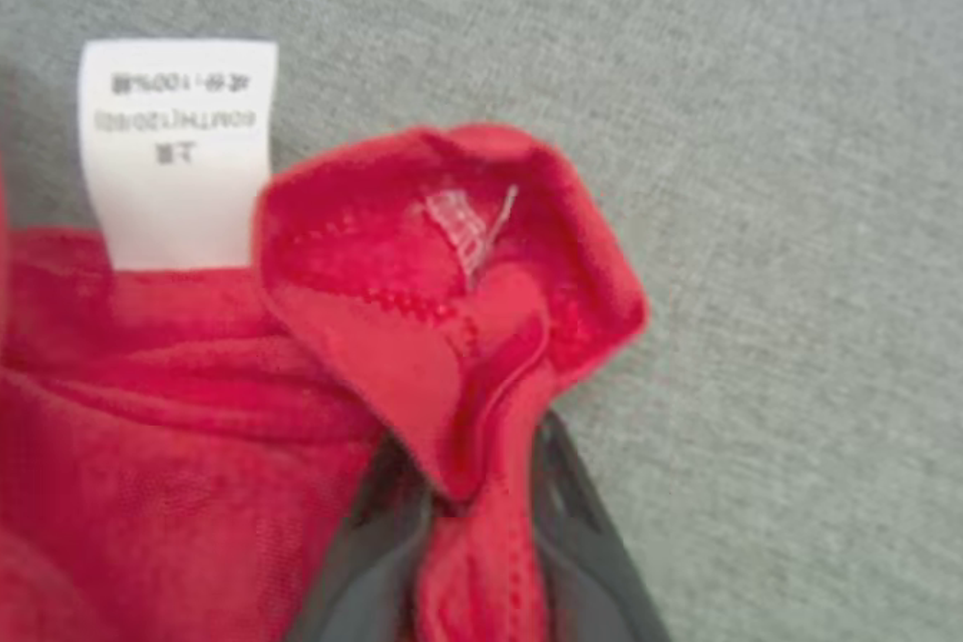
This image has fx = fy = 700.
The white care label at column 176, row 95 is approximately 2.3 centimetres in width.
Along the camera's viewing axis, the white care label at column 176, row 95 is 8.5 centimetres out.
